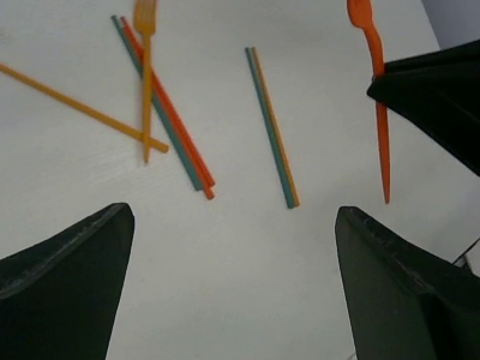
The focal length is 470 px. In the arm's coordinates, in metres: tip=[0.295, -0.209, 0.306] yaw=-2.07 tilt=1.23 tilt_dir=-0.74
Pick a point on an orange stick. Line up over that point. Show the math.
Orange stick: at (64, 99)
Spot straight below the gripper: (49, 260)
Gap right in the image ~ -0.006 m, after correcting for the viewing angle (in raw pixels, the point is right of the landing spot)
Gap up in the image ~ 0.136 m
Image right, in the arm's axes = (cos(yaw), sin(yaw)) = (cos(-2.07), sin(-2.07)) = (-0.479, -0.878)
Image up, in the arm's axes = (-sin(yaw), cos(yaw)) = (0.878, -0.479)
Move = gap right * image right + gap up * image up = -0.006 * (-0.479, -0.878) + 0.136 * (0.878, -0.479) = (0.122, -0.060) m
Target = tip + move = (0.295, -0.209) + (0.122, -0.060) = (0.417, -0.269) m
Length of the move = sqrt(0.122**2 + (-0.060)**2) = 0.136 m
Already lined up (within 0.02 m)? 0.136 >= 0.02, so no
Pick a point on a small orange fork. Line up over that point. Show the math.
Small orange fork: at (147, 64)
Spot straight below the gripper: (49, 260)
Gap right in the image ~ 0.063 m
Gap up in the image ~ 0.185 m
Image right, in the arm's axes = (cos(yaw), sin(yaw)) = (cos(-2.07), sin(-2.07)) = (-0.479, -0.878)
Image up, in the arm's axes = (-sin(yaw), cos(yaw)) = (0.878, -0.479)
Move = gap right * image right + gap up * image up = 0.063 * (-0.479, -0.878) + 0.185 * (0.878, -0.479) = (0.132, -0.144) m
Target = tip + move = (0.295, -0.209) + (0.132, -0.144) = (0.427, -0.353) m
Length of the move = sqrt(0.132**2 + (-0.144)**2) = 0.195 m
Already lined up (within 0.02 m)? 0.195 >= 0.02, so no
